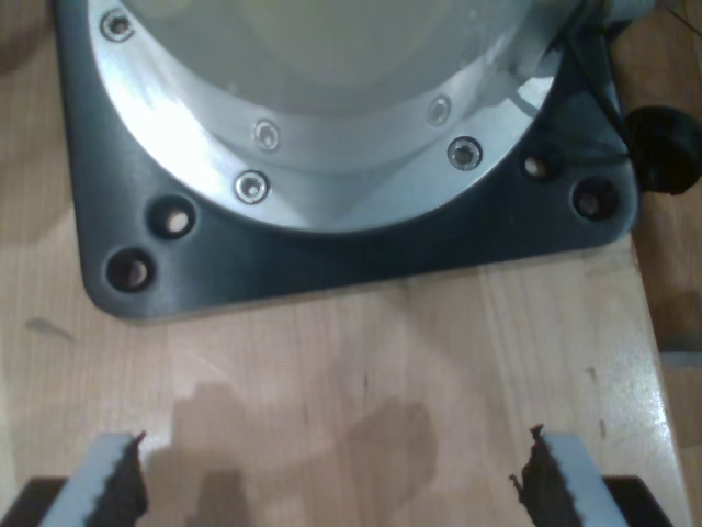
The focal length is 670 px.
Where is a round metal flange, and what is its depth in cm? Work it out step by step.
Location: (335, 178)
Opposite edges: (114, 105), (510, 151)
Span in pixels = √((510 - 114)² + (151 - 105)²) = 399 px
Physical span ≈ 9.9 cm
Depth = focal length · physical span / span in pixels = 670 · 9.9 / 399 = 16.6 cm
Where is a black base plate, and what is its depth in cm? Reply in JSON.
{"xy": [512, 216], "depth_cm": 17.6}
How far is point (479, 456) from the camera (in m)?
0.174
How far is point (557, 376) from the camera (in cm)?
17.7
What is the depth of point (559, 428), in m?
0.176
